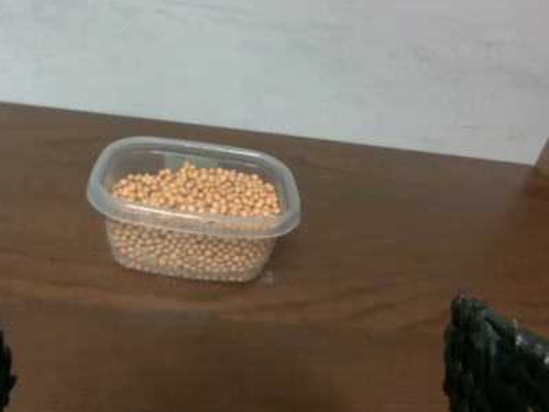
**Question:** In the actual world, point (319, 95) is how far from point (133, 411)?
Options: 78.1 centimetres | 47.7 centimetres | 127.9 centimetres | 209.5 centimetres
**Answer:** 47.7 centimetres

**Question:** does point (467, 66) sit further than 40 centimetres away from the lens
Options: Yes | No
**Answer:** Yes

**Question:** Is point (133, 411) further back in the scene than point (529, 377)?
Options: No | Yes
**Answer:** Yes

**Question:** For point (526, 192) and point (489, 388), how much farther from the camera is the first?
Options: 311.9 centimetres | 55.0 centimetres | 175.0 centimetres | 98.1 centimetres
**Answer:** 55.0 centimetres

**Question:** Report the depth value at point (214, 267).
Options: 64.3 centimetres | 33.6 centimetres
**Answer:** 33.6 centimetres

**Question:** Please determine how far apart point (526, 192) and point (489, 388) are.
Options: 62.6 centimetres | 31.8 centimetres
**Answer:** 62.6 centimetres

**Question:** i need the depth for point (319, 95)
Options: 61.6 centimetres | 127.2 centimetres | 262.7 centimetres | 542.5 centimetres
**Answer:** 61.6 centimetres

